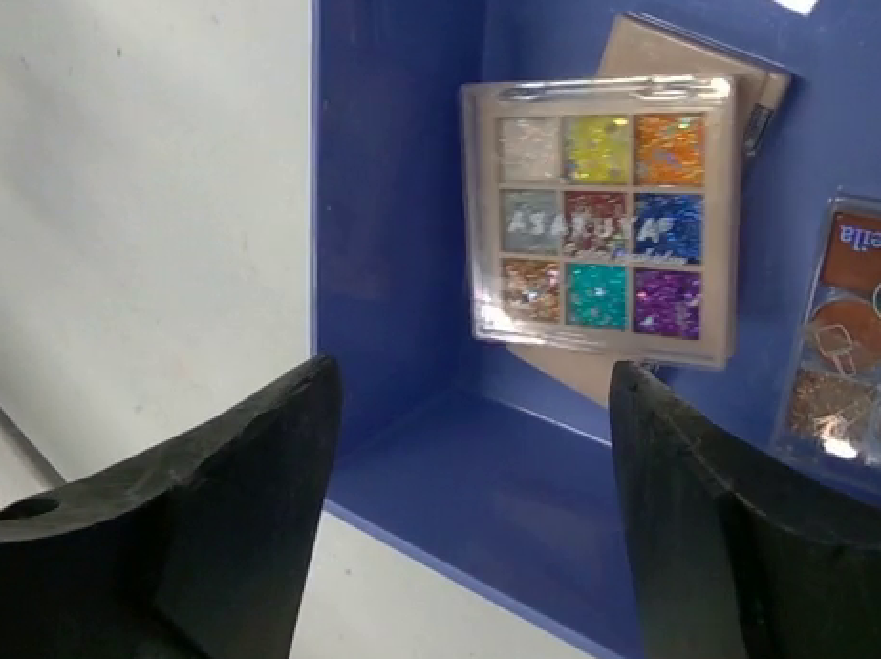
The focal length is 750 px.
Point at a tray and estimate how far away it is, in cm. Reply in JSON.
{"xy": [390, 115], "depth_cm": 19.1}
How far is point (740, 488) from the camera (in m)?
0.084
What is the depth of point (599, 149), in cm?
19.2
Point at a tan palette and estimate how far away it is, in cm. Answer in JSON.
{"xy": [685, 58], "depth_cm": 18.1}
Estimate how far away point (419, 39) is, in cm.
19.1
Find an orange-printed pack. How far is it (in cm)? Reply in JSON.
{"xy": [855, 316], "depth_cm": 17.8}
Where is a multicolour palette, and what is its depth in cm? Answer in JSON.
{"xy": [604, 220], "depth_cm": 19.6}
